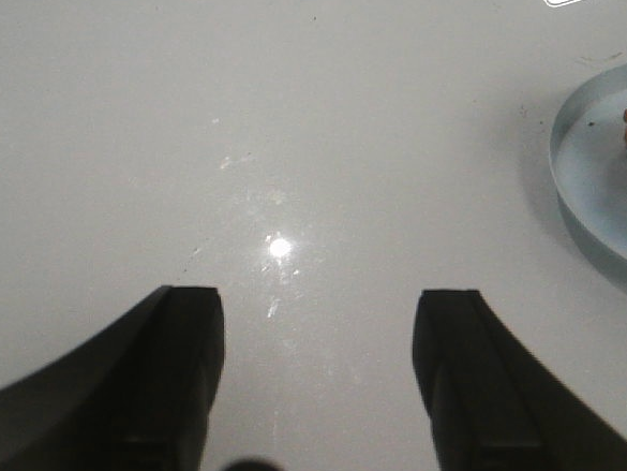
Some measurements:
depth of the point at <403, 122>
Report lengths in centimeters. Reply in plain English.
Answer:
Roughly 42.0 cm from the viewpoint.
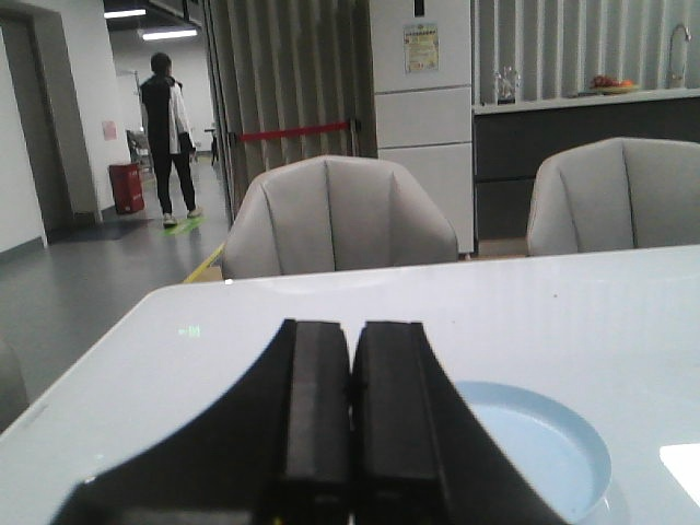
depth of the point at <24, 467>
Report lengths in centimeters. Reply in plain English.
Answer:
Roughly 46.0 cm from the viewpoint.
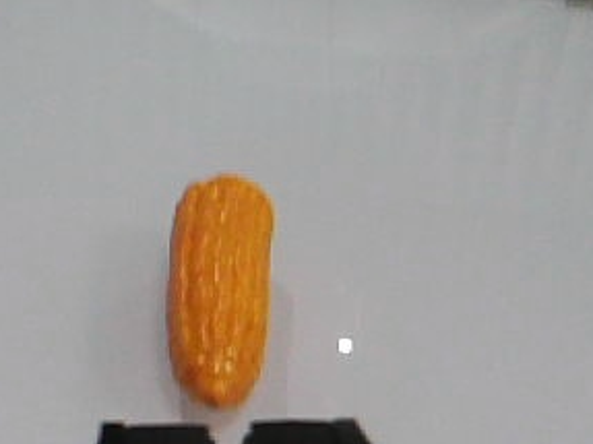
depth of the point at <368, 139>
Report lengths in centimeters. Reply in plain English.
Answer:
Roughly 62.6 cm from the viewpoint.
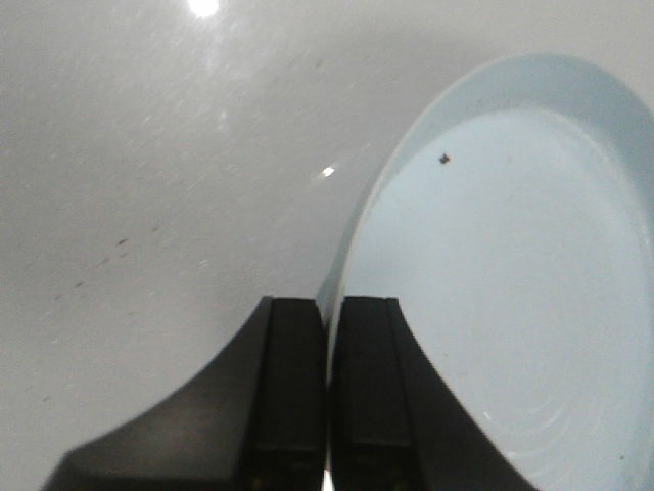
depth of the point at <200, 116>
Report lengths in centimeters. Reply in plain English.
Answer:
Roughly 17.7 cm from the viewpoint.
